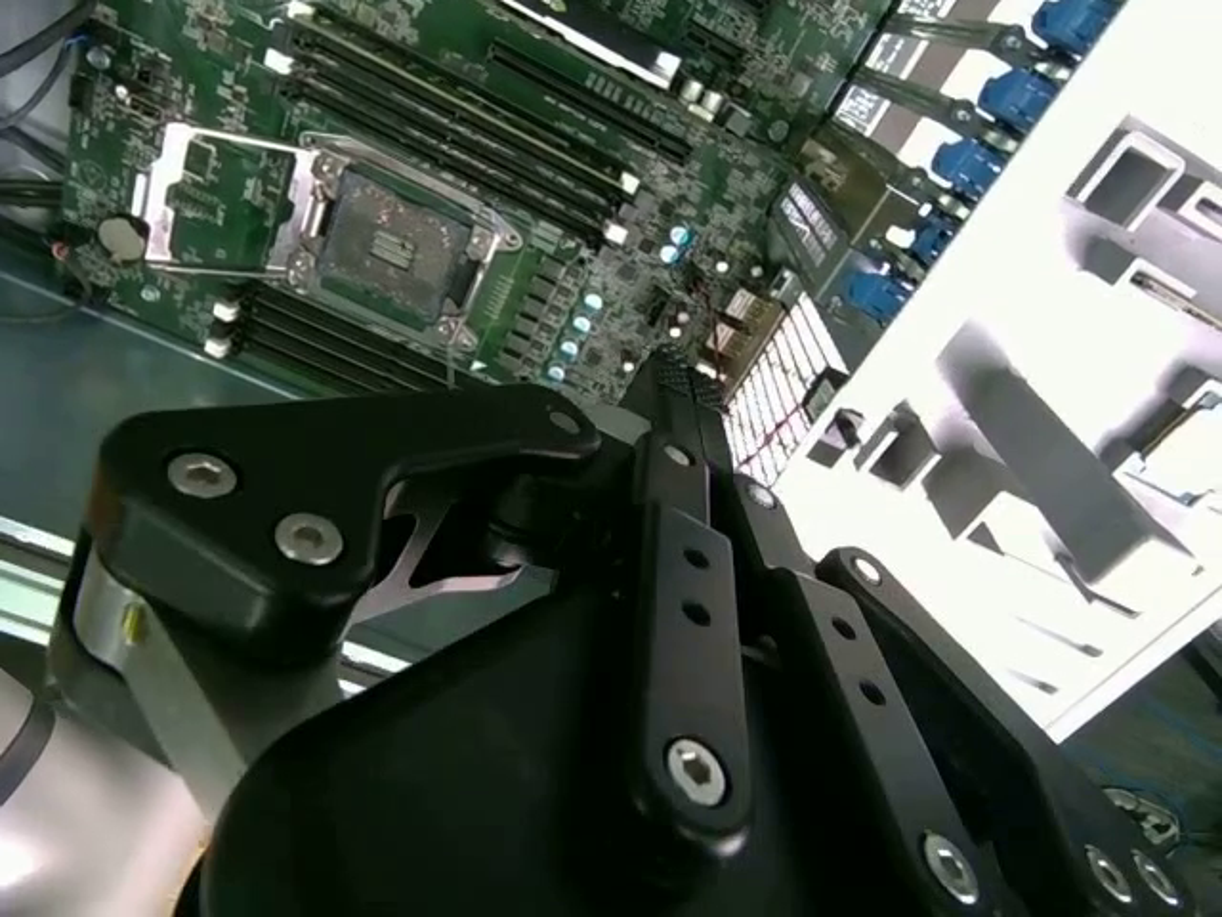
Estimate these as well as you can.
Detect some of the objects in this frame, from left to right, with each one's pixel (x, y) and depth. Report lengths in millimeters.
green motherboard: [319, 195]; 328 mm
blue cable connector: [879, 297]; 223 mm
blue cable connector: [936, 230]; 220 mm
blue cable connector: [970, 167]; 203 mm
blue cable connector: [1020, 98]; 194 mm

